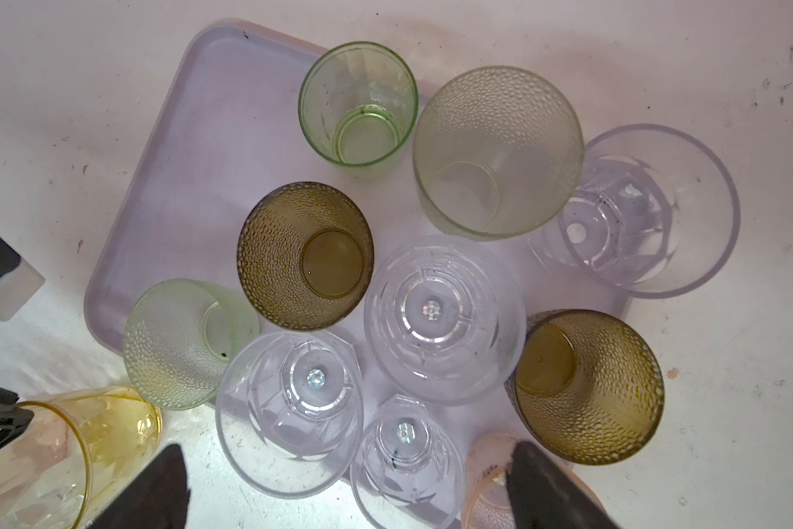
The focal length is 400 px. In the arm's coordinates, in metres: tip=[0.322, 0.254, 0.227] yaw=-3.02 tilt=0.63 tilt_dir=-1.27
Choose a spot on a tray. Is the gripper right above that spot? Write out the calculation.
Tray: at (227, 148)
Spot straight below the gripper: (385, 354)
Error right in the image ≈ -0.131 m
Error up in the image ≈ 0.156 m
Image right, in the arm's axes = (cos(yaw), sin(yaw)) = (cos(-3.02), sin(-3.02)) = (-0.993, -0.121)
Image up, in the arm's axes = (-sin(yaw), cos(yaw)) = (0.121, -0.993)
Move = error right × image right + error up × image up = -0.131 × (-0.993, -0.121) + 0.156 × (0.121, -0.993) = (0.149, -0.139) m
Target = tip + move = (0.322, 0.254) + (0.149, -0.139) = (0.471, 0.115) m
Distance to move = √(0.149² + (-0.139)²) = 0.204 m
Lined up (within 0.02 m)? 0.204 ≥ 0.02, so no
